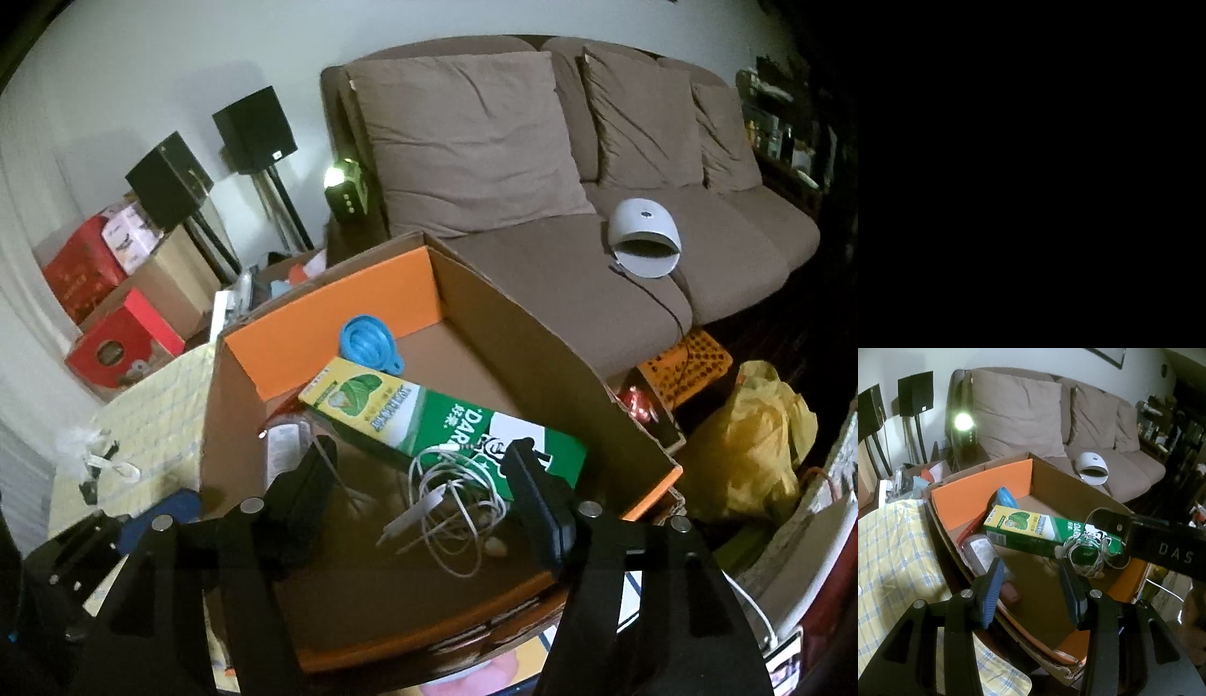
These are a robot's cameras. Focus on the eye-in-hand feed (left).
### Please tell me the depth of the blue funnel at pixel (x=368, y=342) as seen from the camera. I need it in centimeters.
32.7

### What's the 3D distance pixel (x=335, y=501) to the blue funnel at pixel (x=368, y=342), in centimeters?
15.6

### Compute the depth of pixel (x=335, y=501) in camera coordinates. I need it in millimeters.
246

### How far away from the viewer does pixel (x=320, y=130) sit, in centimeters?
82.8

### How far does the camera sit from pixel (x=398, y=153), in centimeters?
64.7

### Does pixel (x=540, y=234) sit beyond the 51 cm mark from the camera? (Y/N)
Y

